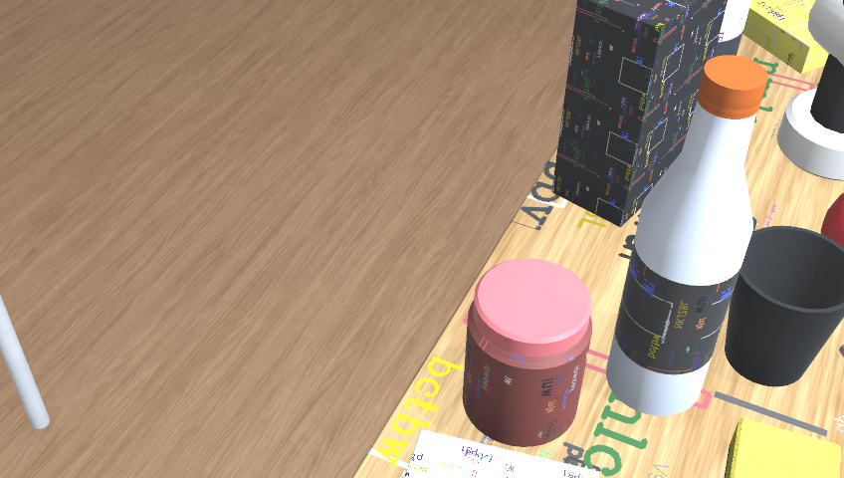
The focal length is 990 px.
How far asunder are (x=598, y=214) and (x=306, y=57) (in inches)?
67.18

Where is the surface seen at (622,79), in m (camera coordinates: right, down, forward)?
(0.134, -0.107, 0.664)

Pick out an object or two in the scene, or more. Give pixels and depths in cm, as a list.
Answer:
- jar [526,352]: 53.5 cm
- cup [772,326]: 58.8 cm

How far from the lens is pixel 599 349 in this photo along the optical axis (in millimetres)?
653

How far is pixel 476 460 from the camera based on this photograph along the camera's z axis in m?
0.558

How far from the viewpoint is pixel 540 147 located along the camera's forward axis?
210.9 cm

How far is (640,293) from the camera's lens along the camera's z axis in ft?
1.839

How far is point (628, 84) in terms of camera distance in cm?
66.3

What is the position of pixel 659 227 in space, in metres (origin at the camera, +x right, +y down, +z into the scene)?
(0.126, -0.006, 0.527)

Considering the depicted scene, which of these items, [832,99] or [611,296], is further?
[832,99]

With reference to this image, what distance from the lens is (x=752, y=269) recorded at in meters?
0.634

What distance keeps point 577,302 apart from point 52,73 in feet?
6.625

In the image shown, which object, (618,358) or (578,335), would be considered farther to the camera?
(618,358)

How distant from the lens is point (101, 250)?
186.2 centimetres

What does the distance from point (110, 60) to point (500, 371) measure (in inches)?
78.90

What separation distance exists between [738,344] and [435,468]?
0.212 meters

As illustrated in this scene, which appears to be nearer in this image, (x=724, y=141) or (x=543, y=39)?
(x=724, y=141)

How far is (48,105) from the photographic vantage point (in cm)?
219.8
